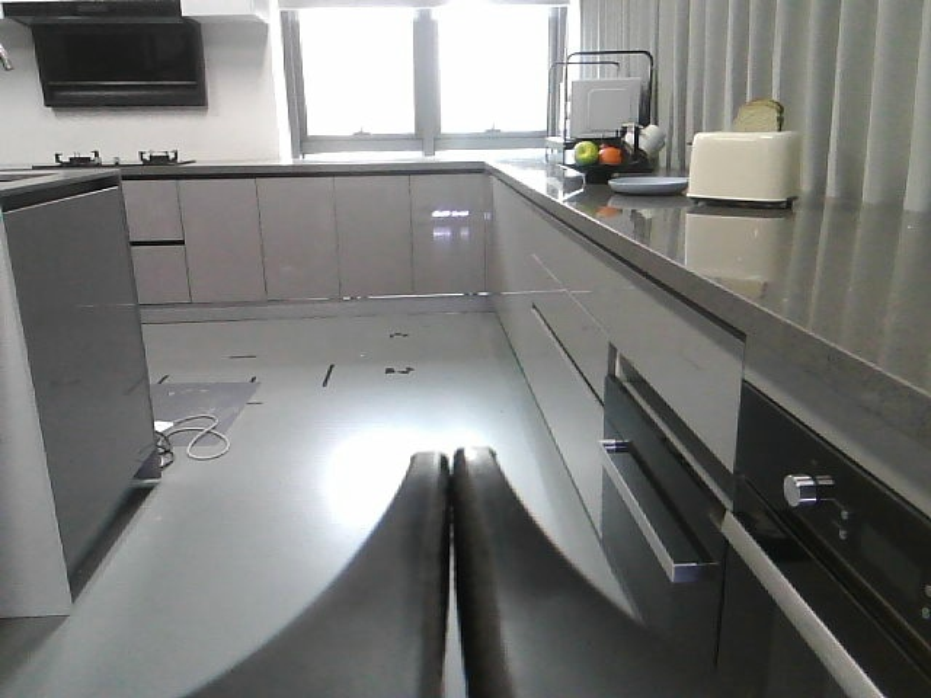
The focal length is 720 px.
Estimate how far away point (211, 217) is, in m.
3.698
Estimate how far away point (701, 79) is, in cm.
241.5
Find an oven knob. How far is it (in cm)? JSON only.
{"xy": [803, 490], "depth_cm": 71.4}
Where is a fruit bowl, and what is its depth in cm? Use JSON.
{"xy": [604, 154], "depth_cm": 224.1}
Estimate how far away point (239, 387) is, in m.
2.863
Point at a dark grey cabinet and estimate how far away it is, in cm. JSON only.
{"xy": [66, 378], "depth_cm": 159.0}
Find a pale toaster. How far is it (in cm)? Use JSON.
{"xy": [742, 163], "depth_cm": 153.3}
